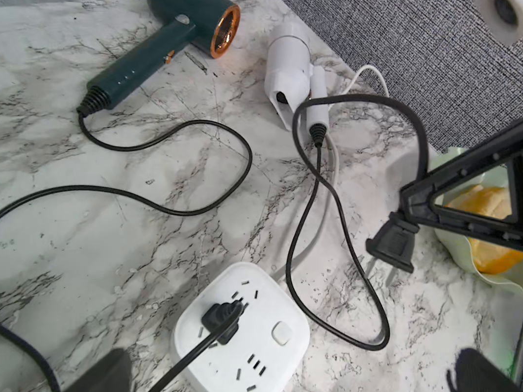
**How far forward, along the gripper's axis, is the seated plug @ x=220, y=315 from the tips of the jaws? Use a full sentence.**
The remaining forward travel before the fingers are even with the seated plug @ x=220, y=315 is 4 inches.

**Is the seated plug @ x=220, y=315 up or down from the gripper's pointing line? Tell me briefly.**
Move the gripper down.

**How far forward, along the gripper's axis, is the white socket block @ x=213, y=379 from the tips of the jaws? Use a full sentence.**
The remaining forward travel before the fingers are even with the white socket block @ x=213, y=379 is 3 inches.

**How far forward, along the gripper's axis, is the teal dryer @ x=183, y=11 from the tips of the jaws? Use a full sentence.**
The remaining forward travel before the fingers are even with the teal dryer @ x=183, y=11 is 16 inches.

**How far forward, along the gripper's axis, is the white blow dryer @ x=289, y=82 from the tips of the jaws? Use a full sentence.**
The remaining forward travel before the fingers are even with the white blow dryer @ x=289, y=82 is 14 inches.

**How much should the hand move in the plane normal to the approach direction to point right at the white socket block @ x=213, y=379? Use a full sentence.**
It's 2 inches to the left and 6 inches down in the gripper's frame.

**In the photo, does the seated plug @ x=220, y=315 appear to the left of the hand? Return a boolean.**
True

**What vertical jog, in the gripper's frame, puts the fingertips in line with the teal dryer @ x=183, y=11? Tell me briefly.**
It's 3 inches up.

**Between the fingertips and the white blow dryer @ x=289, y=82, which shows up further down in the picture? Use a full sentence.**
In the picture, the fingertips appear further down.

